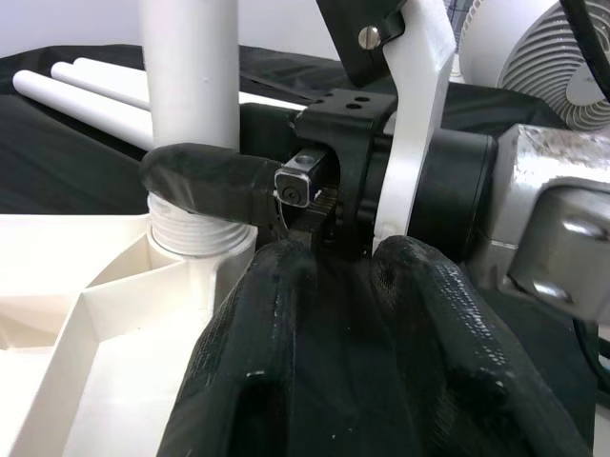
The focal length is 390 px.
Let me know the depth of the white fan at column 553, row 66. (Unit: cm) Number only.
52.5
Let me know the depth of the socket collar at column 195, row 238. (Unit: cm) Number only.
16.8
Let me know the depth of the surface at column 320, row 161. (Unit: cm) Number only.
12.7
